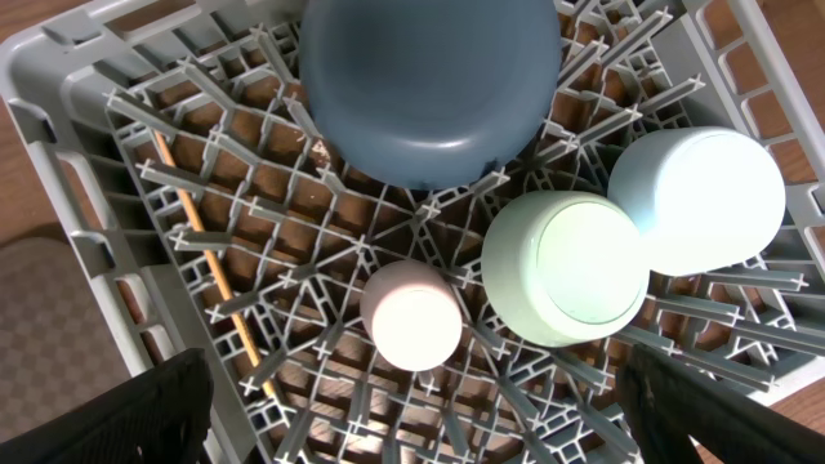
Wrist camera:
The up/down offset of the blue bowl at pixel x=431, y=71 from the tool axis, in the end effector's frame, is 5.2 centimetres up.
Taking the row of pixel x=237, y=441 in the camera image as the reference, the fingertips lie above it.
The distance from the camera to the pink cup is 26.3 centimetres.
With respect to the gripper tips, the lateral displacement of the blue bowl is 1.3 centimetres right.
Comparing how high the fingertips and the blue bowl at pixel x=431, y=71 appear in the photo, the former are lower.
